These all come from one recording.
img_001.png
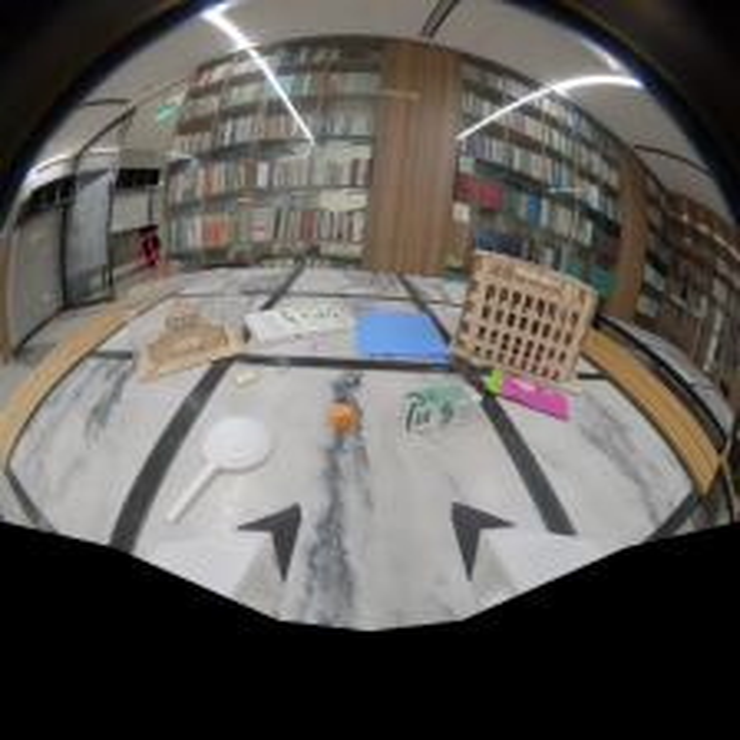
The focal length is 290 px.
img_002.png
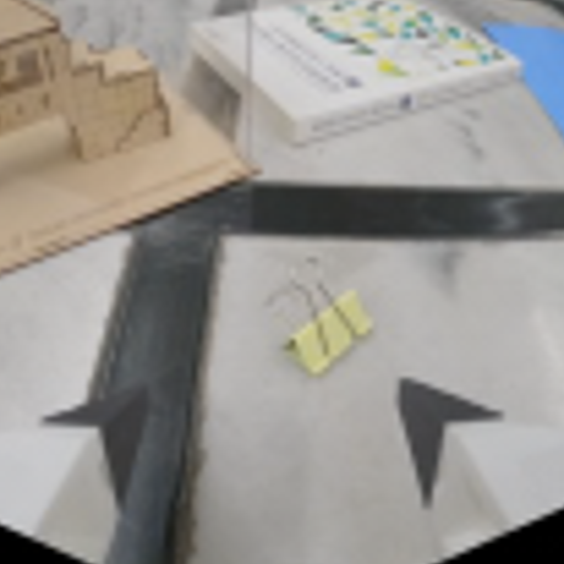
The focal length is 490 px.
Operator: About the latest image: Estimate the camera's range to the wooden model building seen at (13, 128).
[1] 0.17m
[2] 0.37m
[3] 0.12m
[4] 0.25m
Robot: 4
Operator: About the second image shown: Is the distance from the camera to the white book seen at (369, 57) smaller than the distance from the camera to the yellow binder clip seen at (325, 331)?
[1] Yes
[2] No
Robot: 2
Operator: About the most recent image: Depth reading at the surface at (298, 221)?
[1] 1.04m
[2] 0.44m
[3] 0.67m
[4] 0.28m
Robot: 4
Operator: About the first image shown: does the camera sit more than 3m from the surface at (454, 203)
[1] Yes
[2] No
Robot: 2
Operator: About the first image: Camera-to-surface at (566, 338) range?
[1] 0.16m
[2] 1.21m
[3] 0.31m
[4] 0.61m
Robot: 4
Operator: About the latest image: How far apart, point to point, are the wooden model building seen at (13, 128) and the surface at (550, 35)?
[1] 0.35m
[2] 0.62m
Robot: 2
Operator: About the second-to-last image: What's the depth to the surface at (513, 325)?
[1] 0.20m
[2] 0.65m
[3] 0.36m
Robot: 2
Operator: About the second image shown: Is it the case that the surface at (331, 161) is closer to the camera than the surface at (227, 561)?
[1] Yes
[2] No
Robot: 2
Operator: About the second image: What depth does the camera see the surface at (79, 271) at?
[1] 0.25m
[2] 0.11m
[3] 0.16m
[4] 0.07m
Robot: 1
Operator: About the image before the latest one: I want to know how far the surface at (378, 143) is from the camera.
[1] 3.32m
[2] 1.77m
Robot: 2
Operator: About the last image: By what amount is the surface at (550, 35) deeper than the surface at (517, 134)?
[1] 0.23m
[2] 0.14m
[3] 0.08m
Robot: 2
